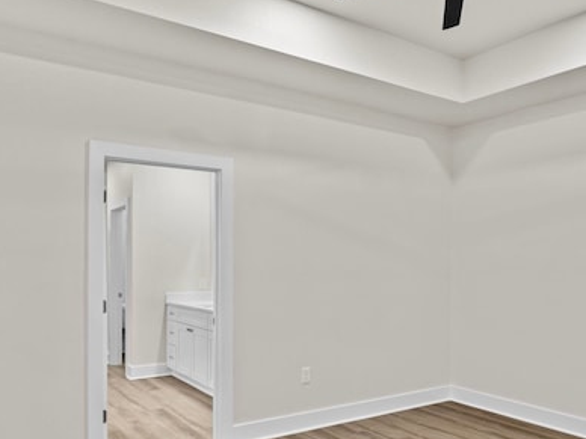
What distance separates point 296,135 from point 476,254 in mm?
2043

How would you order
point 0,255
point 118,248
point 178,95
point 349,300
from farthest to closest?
point 118,248, point 349,300, point 178,95, point 0,255

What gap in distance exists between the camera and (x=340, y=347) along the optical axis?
4416mm

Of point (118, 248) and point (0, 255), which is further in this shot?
point (118, 248)

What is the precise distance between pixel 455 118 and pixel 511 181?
0.77 metres

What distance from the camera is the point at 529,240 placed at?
4.55m

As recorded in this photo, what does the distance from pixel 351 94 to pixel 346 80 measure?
295 mm

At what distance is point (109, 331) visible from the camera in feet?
22.1

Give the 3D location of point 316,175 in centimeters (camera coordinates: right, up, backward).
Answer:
(19, 35, -440)

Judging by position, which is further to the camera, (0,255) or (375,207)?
(375,207)

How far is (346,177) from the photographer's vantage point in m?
4.57

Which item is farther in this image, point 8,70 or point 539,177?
point 539,177

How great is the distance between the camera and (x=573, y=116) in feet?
14.1

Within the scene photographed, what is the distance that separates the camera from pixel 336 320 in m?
4.41

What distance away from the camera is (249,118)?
4.09m

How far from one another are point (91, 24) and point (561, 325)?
3948 mm

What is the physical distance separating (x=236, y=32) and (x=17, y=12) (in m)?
1.19

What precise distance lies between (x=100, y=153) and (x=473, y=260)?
335 cm

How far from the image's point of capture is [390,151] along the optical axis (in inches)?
191

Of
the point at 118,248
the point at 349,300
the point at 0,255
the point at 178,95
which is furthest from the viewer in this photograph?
the point at 118,248

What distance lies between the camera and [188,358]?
5.48m

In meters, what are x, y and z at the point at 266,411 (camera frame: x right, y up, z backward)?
(-0.20, -1.43, -4.00)

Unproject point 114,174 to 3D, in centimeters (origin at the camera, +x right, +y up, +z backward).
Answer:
(-220, 55, -686)
